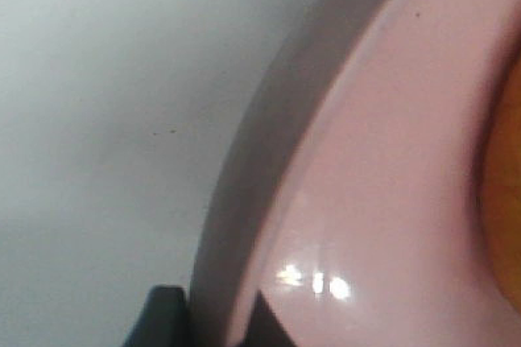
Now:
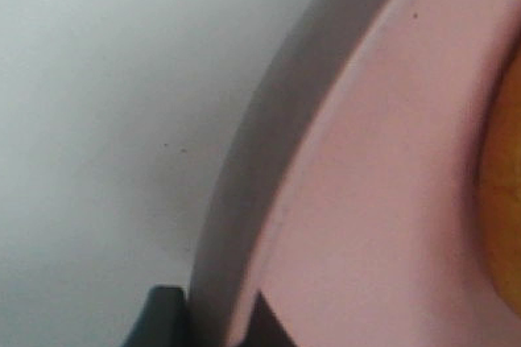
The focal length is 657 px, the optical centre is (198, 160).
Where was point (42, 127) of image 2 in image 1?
[54, 179]
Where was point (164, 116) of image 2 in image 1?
[154, 123]
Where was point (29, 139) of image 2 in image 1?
[47, 193]
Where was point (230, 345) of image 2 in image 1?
on the gripper
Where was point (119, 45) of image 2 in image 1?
[92, 84]
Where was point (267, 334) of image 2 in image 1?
on the gripper
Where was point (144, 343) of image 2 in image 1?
on the gripper
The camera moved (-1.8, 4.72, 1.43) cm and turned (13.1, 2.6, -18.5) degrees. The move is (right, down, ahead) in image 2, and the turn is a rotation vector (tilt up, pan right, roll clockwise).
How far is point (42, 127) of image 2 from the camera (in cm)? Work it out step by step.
In image 1: (54, 179)
Lens distortion: small
With the camera's turn undone = (54, 179) rotated by (-13.1, -2.6, 18.5) degrees = (-4, 277)
Shift in y = 277 − 127 = 150 px
Pixels from centre = 277 − 160 = 117 px
Depth = (focal length × move down − pixels from centre × move ahead) ÷ shift = (657 × 4.72 − 117 × 1.43) ÷ 150 = (3101.04 − 167.31) ÷ 150 = 2933.73 ÷ 150 = 19.6 cm
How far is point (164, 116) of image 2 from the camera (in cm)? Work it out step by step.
In image 1: (154, 123)
Lens distortion: small
With the camera's turn undone = (154, 123) rotated by (-13.1, -2.6, 18.5) degrees = (114, 255)
Shift in y = 255 − 116 = 139 px
Pixels from centre = 255 − 160 = 95 px
Depth = (focal length × move down − pixels from centre × move ahead) ÷ shift = (657 × 4.72 − 95 × 1.43) ÷ 139 = (3101.04 − 135.85) ÷ 139 = 2965.19 ÷ 139 = 21.3 cm
